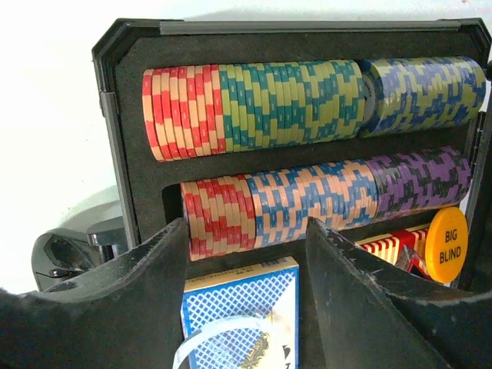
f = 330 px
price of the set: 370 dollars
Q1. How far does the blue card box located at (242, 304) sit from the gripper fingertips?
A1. about 53 millimeters

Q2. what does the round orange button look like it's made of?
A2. probably plastic

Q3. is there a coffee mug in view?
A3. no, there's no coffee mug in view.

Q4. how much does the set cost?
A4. the set costs 370 dollars.

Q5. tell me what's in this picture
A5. a black gripper is over an open black case holding rows of colorful poker chips, a blue-patterned card deck and a round orange button.

